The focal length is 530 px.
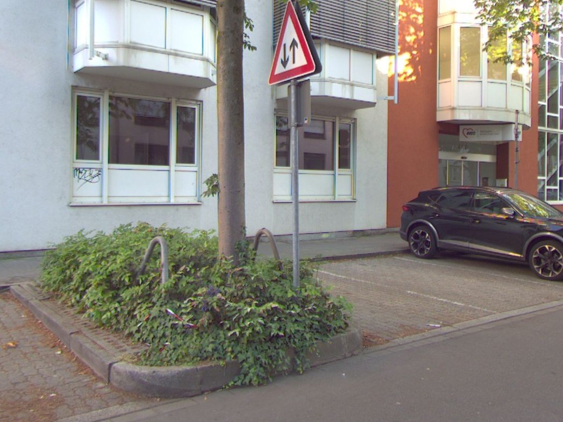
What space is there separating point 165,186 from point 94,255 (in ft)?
17.4

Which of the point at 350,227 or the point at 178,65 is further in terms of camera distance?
the point at 350,227

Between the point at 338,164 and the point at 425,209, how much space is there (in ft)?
16.2

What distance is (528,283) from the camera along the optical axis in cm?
857

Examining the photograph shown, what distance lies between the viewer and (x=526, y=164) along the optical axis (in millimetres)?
20328

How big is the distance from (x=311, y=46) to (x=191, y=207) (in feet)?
23.0

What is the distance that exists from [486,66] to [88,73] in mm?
15445

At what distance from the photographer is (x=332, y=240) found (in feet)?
41.0

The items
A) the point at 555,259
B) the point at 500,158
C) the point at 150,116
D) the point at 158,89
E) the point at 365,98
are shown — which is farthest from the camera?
the point at 500,158

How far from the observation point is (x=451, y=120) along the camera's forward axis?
17245 millimetres

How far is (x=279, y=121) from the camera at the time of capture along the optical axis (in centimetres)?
1756

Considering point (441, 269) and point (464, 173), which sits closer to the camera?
point (441, 269)

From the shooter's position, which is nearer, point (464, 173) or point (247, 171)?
point (247, 171)

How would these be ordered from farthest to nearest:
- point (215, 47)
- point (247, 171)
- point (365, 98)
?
point (365, 98) > point (247, 171) > point (215, 47)

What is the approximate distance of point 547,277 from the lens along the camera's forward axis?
921 cm

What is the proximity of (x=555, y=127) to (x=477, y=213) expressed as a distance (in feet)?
46.3

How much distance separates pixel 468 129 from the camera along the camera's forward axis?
56.5ft

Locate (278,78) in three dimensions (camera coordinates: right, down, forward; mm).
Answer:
(-28, -1266, 5217)

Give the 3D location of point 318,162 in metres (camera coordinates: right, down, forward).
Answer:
(1.14, -1.48, 16.56)

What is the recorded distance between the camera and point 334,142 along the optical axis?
45.2 feet

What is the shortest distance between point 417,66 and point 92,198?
1065 cm

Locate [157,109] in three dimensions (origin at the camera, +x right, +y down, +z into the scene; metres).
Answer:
(-3.30, -2.59, 13.87)

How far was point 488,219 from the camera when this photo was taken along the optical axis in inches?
401
